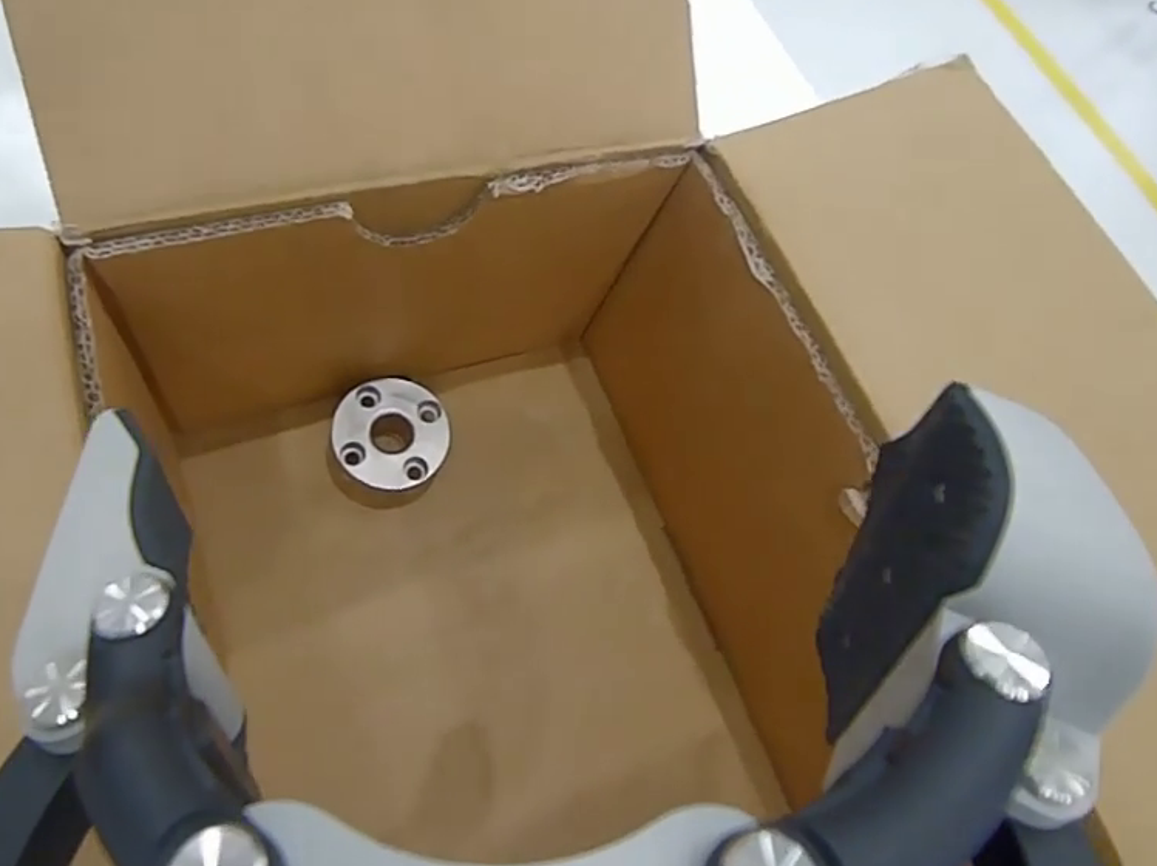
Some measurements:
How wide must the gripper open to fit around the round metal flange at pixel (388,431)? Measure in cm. 5.5 cm.
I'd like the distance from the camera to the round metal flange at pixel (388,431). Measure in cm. 37.2 cm.
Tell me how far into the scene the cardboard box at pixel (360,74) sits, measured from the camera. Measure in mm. 249 mm.
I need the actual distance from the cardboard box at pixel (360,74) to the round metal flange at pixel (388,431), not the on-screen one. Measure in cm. 17.7 cm.
